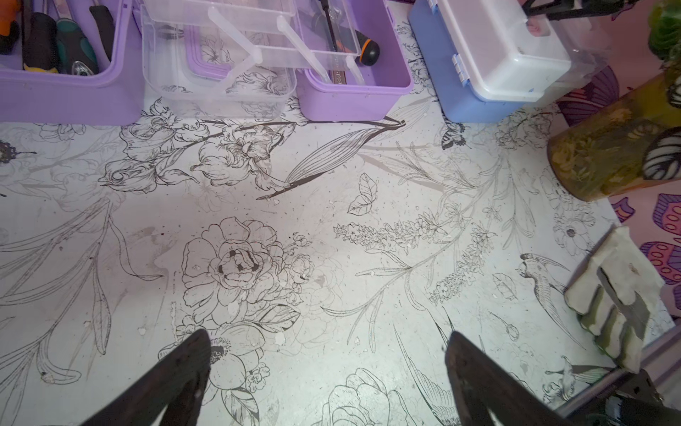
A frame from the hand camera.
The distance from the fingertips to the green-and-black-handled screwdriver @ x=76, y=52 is 15.3 inches.
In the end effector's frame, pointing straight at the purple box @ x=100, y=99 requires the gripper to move up.
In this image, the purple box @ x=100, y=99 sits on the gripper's left.
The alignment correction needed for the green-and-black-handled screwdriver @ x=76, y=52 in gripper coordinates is 11.0 inches left and 4.5 inches up.
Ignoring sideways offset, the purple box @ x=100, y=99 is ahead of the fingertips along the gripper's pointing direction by 7.5 inches.
